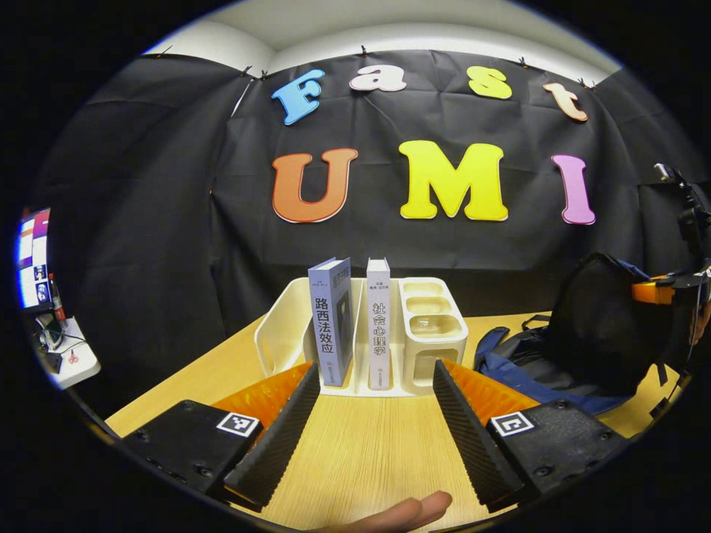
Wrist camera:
<question>How far does the cream rack at [427, 326] sit from the white book at [378, 322]?
[a] 36.4 centimeters
[b] 19.8 centimeters
[c] 10.8 centimeters
[d] 67.0 centimeters</question>
<answer>[c]</answer>
<question>distance the blue-grey book at [329, 322] and pixel [463, 131]
[a] 77.4 centimeters
[b] 43.4 centimeters</question>
<answer>[a]</answer>
<question>how far away is the cream rack at [427, 326] from the camera in this shot
[a] 38.1 centimeters
[b] 20.7 centimeters
[c] 11.3 centimeters
[d] 6.1 centimeters</question>
<answer>[a]</answer>
<question>In terms of depth, which comes first from the camera: pixel [264, 131] or the white book at [378, 322]?
[a] the white book at [378, 322]
[b] pixel [264, 131]</question>
<answer>[a]</answer>
<question>depth from camera for the blue-grey book at [329, 322]
[a] 34.0 centimeters
[b] 67.6 centimeters</question>
<answer>[a]</answer>
